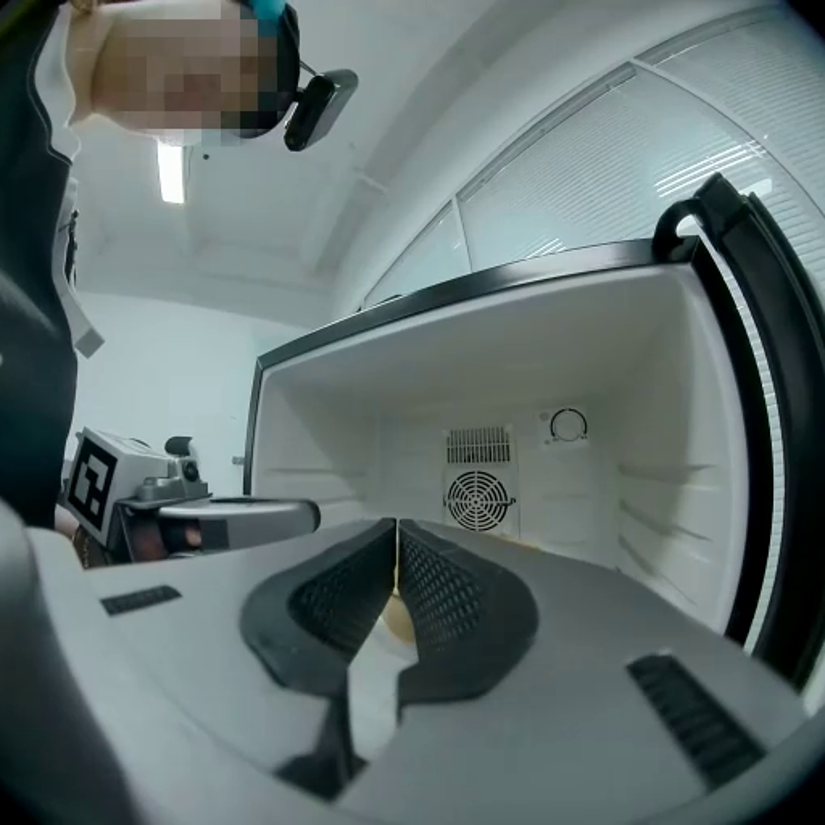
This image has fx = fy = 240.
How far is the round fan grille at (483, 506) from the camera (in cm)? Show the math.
Physical size ≈ 8.4 cm
Edge pixels: (456, 478), (500, 523)
Size in the image = √((500 − 456)² + (523 − 478)²) = 63 px
Distance from the camera = focal length × physical size / size in the image = 240 × 8.4 / 63 = 32.0 cm
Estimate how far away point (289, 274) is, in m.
2.498
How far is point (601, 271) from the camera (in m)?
0.106
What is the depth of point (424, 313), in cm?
16.2
